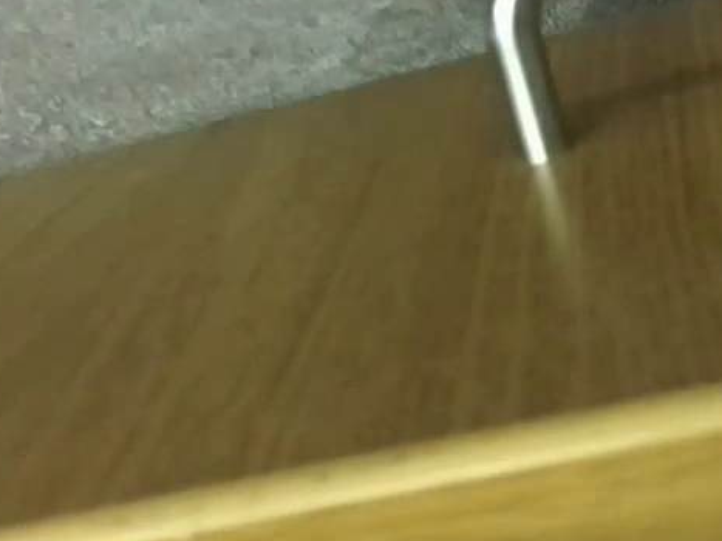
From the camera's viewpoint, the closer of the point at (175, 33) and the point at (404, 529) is the point at (404, 529).
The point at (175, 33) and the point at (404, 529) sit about 93.1 centimeters from each other.
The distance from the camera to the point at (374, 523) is 10.1 centimeters.
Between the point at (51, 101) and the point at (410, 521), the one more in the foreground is the point at (410, 521).
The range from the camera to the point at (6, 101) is 104.2 centimeters.
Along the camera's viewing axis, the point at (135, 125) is 103.3 centimeters out.
